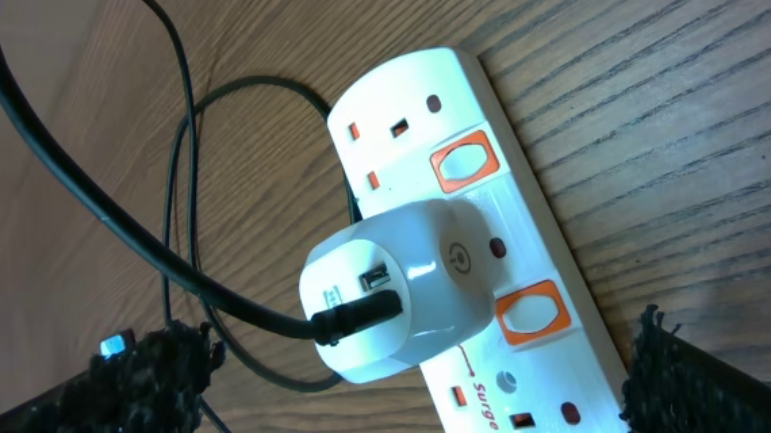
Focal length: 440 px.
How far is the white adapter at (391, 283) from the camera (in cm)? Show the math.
Real size ≈ 4.6 cm
Edge pixels: (365, 219), (422, 361)
Size in pixels = √((422 - 365)² + (361 - 219)²) = 153 px
Distance from the camera = focal length × real size / size in pixels = 440 × 4.6 / 153 = 13.2 cm
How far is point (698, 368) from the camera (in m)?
0.074
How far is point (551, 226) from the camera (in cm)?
15.2
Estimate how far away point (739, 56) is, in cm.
12.3
